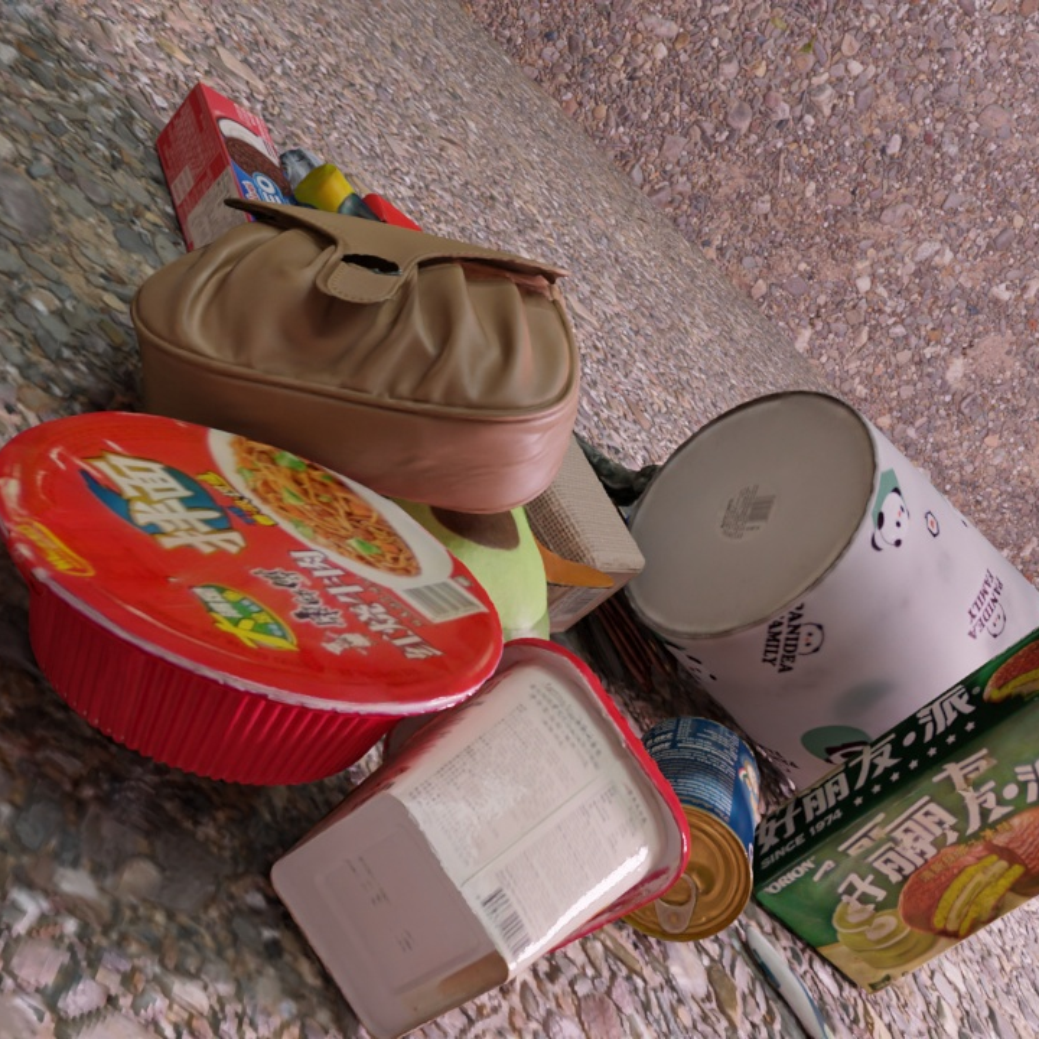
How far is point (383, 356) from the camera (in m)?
0.567
